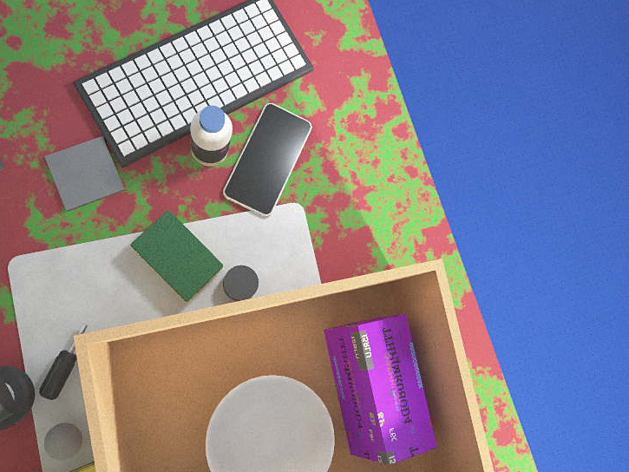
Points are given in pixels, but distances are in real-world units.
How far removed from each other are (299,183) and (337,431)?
337 millimetres

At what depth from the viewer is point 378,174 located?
2.885 feet

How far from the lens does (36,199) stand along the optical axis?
2.572 ft

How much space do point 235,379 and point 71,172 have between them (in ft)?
1.124

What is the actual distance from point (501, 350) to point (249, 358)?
3.973 feet

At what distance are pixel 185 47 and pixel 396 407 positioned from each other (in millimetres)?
546

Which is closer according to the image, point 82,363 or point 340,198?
point 82,363

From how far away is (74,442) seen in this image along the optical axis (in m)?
0.713

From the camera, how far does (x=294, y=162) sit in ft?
2.779

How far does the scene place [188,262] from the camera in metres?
0.778

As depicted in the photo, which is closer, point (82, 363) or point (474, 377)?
point (82, 363)

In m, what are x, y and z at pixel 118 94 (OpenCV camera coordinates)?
(-0.260, -0.188, 0.808)

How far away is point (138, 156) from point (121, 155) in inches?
0.87

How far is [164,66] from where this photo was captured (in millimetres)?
826

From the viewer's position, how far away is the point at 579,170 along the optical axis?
6.432 feet

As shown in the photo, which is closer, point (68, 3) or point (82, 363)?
point (82, 363)

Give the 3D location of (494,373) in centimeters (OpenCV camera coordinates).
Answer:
(25.1, 19.3, 86.7)

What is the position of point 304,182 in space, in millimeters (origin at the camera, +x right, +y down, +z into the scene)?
(-15, -74, 856)

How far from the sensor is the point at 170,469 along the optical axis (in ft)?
2.495

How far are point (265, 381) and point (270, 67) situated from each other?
0.427 meters

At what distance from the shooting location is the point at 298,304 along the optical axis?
0.823m
